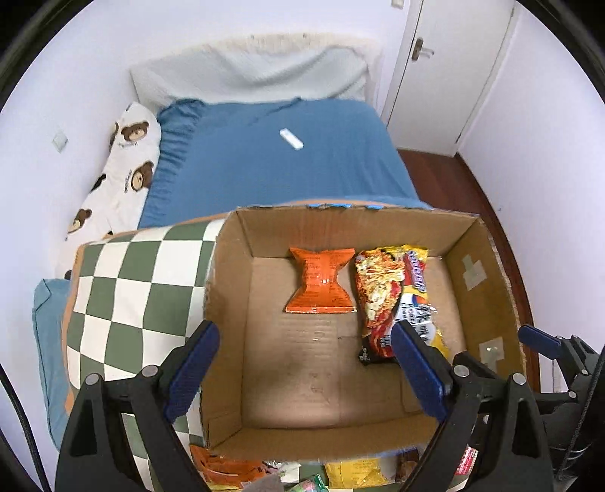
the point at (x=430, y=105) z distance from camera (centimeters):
126.8
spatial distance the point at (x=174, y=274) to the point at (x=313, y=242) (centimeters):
20.8
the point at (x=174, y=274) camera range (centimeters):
30.7
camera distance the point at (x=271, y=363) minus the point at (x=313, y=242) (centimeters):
-4.7
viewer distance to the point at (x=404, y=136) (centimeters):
153.9
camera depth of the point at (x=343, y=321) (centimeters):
29.4
